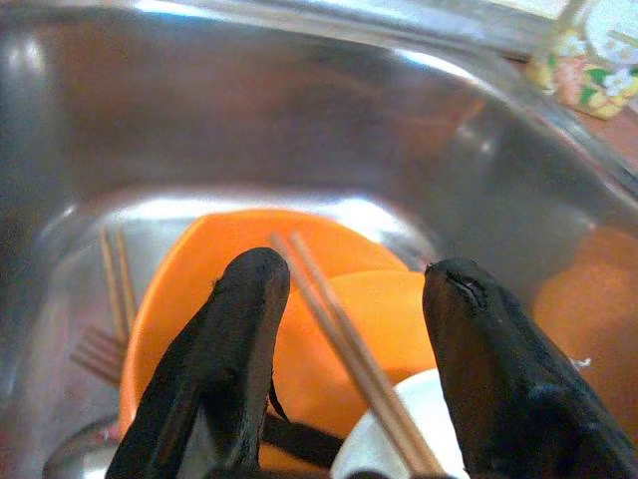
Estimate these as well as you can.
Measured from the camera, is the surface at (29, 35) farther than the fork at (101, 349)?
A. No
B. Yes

A

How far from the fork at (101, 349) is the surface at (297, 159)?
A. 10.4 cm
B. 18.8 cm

B

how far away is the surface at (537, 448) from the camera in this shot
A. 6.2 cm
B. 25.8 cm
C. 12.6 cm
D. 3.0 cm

A

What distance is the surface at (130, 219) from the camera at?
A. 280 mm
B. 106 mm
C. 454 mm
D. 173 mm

A

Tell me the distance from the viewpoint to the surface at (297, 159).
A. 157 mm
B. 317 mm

B

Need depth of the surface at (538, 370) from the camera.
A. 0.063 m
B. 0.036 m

A

